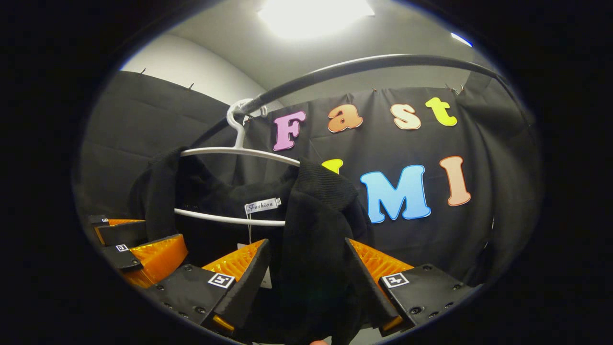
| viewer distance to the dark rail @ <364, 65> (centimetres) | 10.9 |
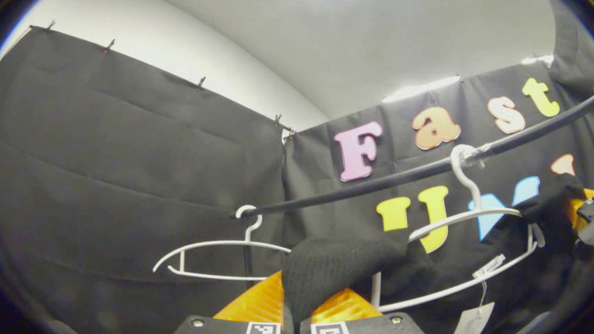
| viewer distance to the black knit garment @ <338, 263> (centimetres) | 11.1 |
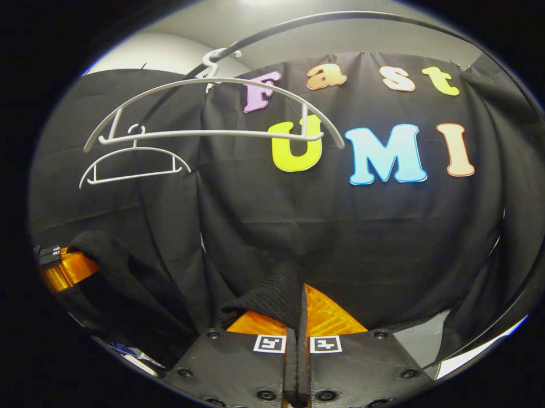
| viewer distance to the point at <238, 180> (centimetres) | 89.0 |
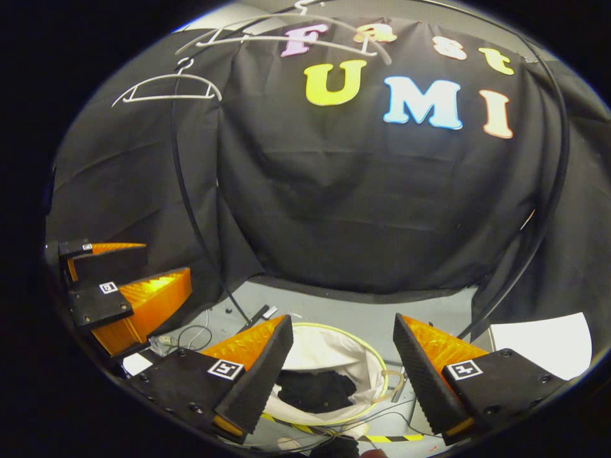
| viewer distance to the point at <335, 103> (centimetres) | 68.5 |
